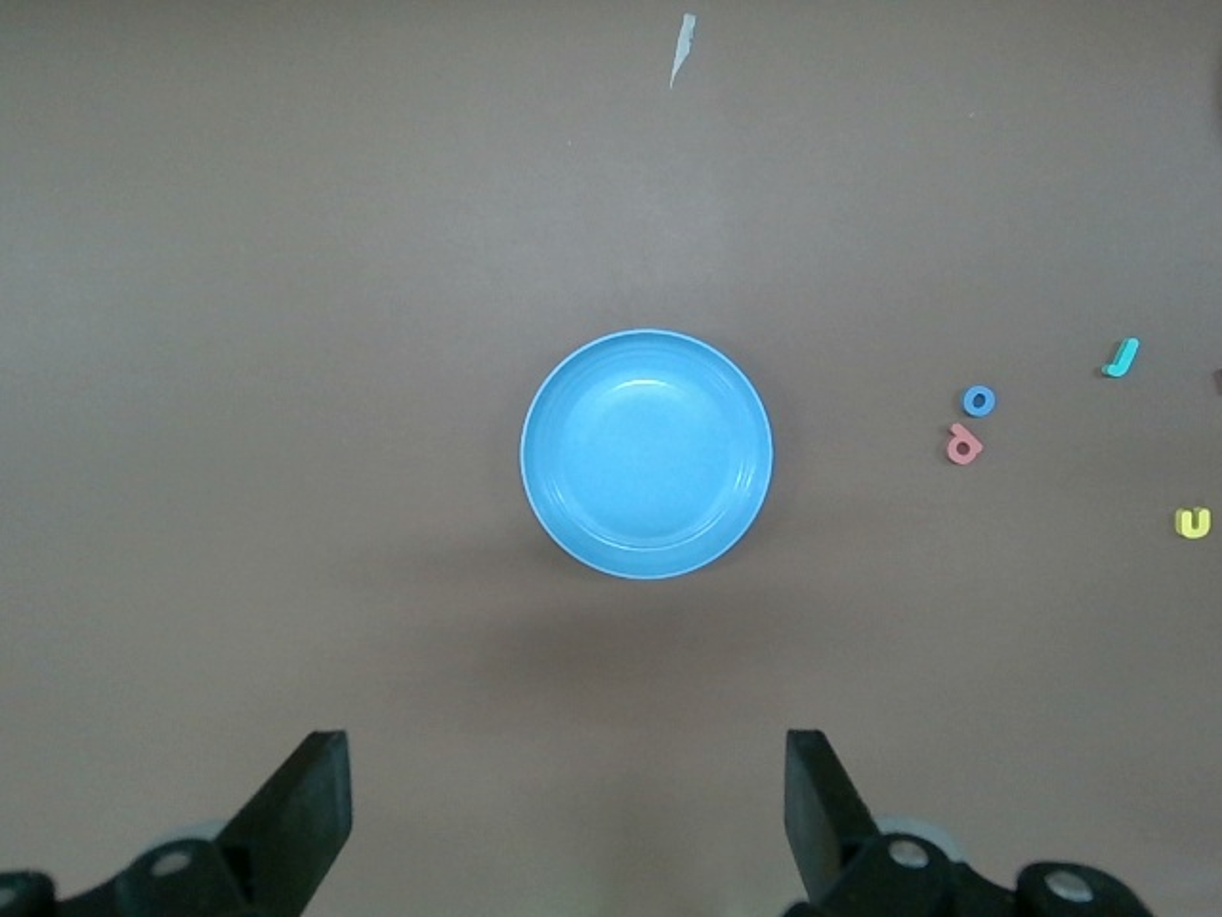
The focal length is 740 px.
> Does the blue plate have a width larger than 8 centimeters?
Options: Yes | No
Yes
